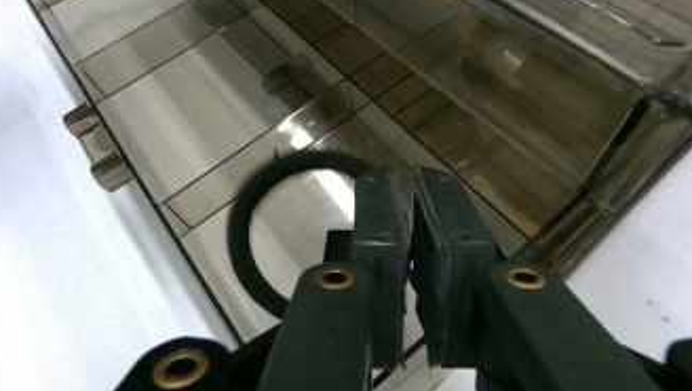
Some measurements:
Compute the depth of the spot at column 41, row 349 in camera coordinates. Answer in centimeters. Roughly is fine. 16 cm
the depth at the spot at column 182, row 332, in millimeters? 162 mm
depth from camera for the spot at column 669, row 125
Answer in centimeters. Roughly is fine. 7 cm
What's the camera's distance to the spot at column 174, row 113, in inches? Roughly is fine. 9 in
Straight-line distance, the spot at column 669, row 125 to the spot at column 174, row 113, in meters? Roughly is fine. 0.20 m
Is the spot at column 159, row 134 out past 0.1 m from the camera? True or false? true
